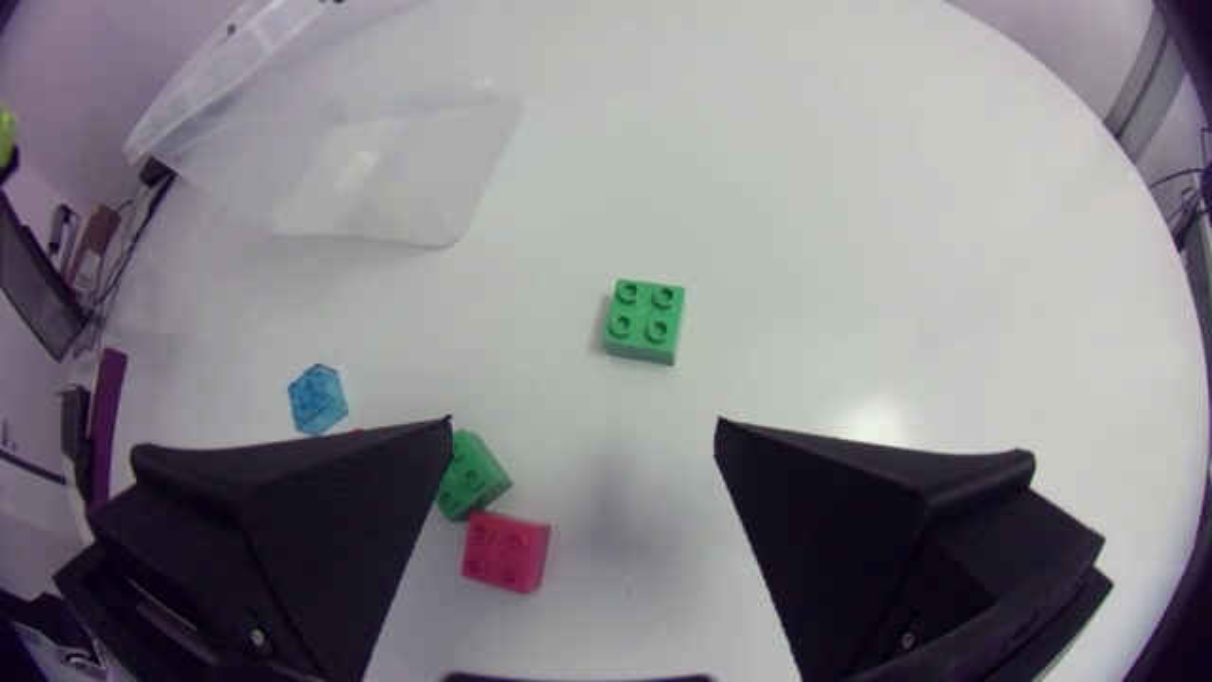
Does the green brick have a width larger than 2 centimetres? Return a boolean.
True
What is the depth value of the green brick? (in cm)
The depth is 18.7 centimetres.
